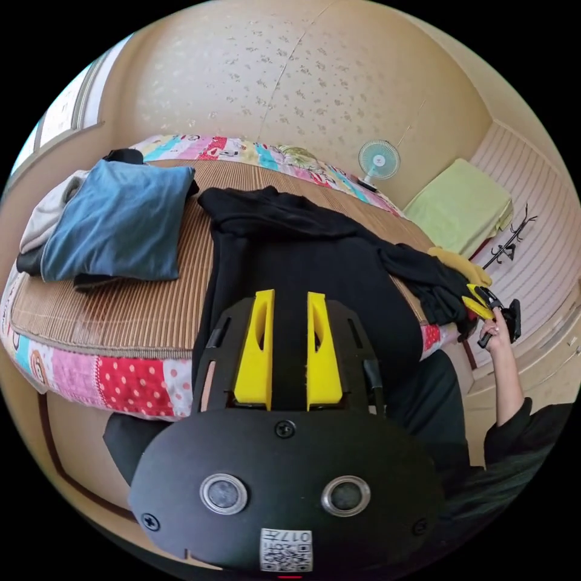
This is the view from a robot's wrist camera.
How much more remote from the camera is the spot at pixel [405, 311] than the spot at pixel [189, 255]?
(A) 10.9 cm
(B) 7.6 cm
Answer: (A) 10.9 cm
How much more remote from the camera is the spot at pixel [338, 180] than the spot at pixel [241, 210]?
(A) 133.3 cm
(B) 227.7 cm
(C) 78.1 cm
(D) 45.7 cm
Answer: (C) 78.1 cm
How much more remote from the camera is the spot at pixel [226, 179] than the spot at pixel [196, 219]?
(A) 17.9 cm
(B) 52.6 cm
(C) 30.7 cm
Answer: (A) 17.9 cm
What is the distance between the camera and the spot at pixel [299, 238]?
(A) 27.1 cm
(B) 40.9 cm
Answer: (B) 40.9 cm
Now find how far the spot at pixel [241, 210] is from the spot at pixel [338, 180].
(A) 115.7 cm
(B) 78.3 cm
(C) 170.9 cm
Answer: (A) 115.7 cm
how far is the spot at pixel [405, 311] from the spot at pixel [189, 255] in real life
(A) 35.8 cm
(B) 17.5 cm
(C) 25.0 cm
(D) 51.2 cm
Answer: (D) 51.2 cm
